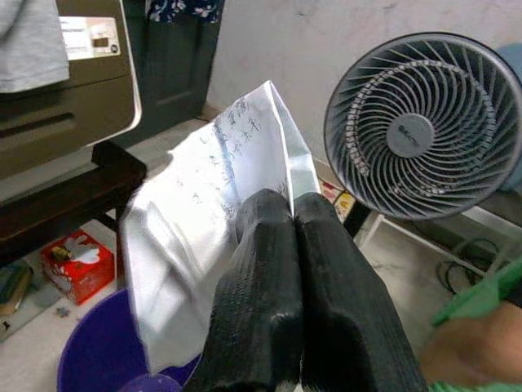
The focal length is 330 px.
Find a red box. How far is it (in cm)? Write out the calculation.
Position in the image: (86, 269)
Edge pixels: (54, 282), (102, 245)
Apparent size = sqrt((102 - 54)^2 + (282 - 245)^2) = 61 px
True size ≈ 14.8 cm
Depth = focal length * true size / apparent size = 330 * 14.8 / 61 = 80.1 cm
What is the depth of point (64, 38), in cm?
40.5
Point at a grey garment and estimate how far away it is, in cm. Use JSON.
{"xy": [33, 55], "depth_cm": 34.9}
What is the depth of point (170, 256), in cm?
11.4
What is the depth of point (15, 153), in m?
0.392
